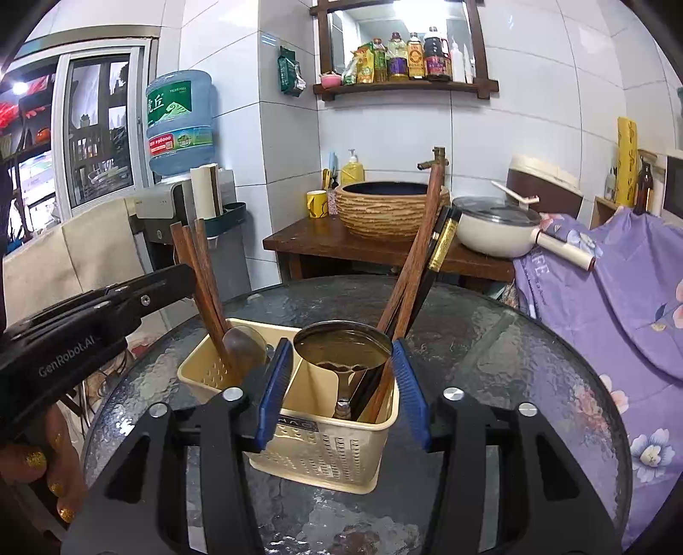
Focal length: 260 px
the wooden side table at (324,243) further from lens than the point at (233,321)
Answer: Yes
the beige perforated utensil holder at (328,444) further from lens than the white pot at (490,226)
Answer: No
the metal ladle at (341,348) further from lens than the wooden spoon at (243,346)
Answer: No
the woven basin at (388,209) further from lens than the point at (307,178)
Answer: No
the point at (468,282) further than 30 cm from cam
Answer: Yes
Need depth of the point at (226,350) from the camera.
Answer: 18.6 cm
